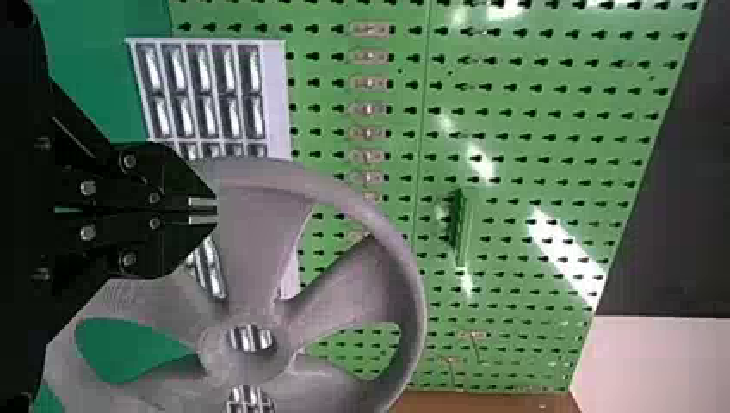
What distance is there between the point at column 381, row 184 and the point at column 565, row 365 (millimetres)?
765 mm
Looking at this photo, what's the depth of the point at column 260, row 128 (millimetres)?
637 mm
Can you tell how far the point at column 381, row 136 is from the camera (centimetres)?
79.5 cm
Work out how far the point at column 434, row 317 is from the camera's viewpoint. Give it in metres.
1.000 m
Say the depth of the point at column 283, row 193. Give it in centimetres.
26.3 cm
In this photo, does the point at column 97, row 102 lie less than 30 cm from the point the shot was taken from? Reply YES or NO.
NO
